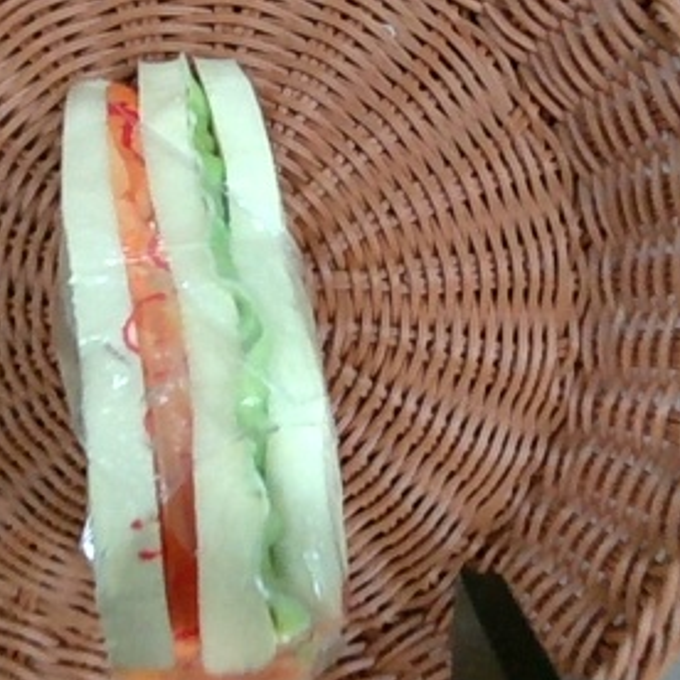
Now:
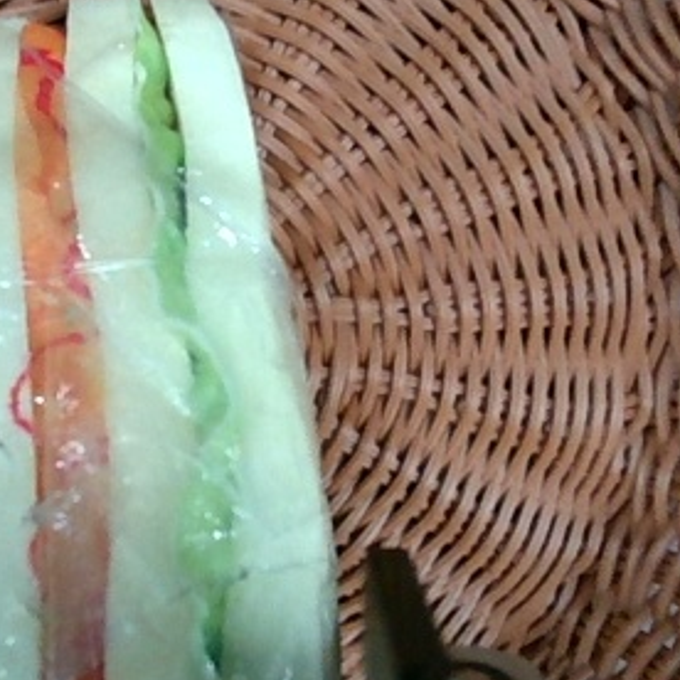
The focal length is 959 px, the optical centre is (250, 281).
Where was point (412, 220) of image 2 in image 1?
[389, 213]
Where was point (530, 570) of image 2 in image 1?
[491, 472]
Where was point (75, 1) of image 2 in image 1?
[141, 67]
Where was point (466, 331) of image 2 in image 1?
[433, 293]
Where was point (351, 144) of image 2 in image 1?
[342, 159]
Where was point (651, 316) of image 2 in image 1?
[575, 279]
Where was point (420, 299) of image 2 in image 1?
[397, 270]
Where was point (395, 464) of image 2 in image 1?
[384, 393]
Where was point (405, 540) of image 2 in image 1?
[395, 451]
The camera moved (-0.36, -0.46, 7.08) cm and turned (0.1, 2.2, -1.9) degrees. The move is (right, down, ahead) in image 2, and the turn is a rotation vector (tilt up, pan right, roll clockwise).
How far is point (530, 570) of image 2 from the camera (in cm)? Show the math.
Match in image 1: (491, 472)
Lens distortion: small
Without the rotation = (491, 472) rotated by (-0.1, -2.2, 1.9) degrees = (446, 479)
Disparity in y = 479 - 570 = -91 px
Pixels from centre = 479 - 281 = 198 px
Depth = (focal length × move down - pixels from centre × move ahead) / disparity = (959 × (-0.46) - 198 × 7.08) / (-91) = (-441.14 - 1401.84) / (-91) = -1842.98 / (-91) = 20.3 cm
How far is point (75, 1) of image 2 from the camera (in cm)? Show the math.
Match in image 1: (141, 67)
Lens distortion: small
Without the rotation = (141, 67) rotated by (-0.1, -2.2, 1.9) degrees = (111, 64)
Disparity in y = 64 - 1 = 63 px
Pixels from centre = 64 - 281 = -217 px
Depth = (focal length × move down - pixels from centre × move ahead) / disparity = (959 × (-0.46) - (-217) × 7.08) / 63 = (-441.14 - (-1536.36)) / 63 = 1095.22 / 63 = 17.4 cm
